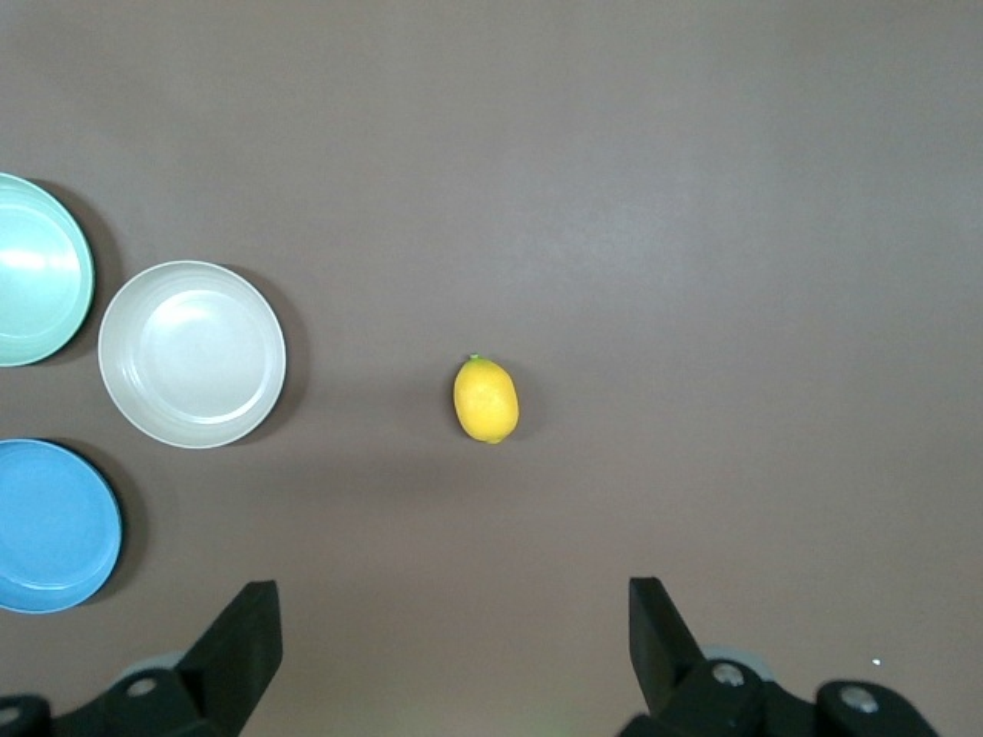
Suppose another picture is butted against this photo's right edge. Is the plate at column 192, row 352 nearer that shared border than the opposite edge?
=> no
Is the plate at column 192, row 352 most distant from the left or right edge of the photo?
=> right
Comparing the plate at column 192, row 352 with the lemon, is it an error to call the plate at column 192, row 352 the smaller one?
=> yes
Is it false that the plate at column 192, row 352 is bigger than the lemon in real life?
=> no
